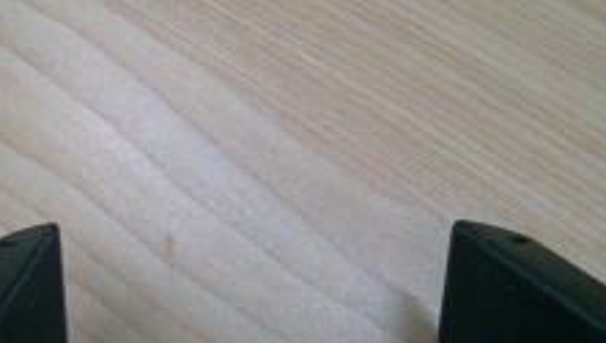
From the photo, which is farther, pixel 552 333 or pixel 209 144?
pixel 209 144

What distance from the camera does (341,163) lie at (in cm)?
12.9

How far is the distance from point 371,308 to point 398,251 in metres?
0.01

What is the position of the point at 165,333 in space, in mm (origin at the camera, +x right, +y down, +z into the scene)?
(-25, 30, 105)

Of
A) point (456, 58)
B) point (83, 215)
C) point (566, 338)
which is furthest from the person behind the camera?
point (456, 58)

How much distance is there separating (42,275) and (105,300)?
32 millimetres

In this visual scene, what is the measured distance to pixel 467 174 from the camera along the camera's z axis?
13.1 cm

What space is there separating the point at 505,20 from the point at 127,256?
10.6cm

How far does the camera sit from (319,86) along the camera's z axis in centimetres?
13.9

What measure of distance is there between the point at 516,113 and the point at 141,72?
8.4cm

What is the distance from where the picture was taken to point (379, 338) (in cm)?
11.0

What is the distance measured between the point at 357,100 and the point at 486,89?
1.15 inches

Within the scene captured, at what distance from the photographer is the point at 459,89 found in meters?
0.14

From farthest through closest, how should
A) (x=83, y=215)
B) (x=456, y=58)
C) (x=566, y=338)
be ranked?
(x=456, y=58) → (x=83, y=215) → (x=566, y=338)

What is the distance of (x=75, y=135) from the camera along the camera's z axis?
12.5 cm

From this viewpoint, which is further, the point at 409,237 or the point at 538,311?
the point at 409,237

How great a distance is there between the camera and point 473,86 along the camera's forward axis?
144 mm

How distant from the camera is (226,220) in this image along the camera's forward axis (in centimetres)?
11.9

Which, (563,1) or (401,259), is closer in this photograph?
(401,259)

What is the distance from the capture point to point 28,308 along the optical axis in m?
0.07

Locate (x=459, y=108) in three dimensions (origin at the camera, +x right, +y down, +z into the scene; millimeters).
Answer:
(33, -14, 140)

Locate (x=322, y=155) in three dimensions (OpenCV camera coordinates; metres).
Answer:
(0.004, -0.003, 0.129)
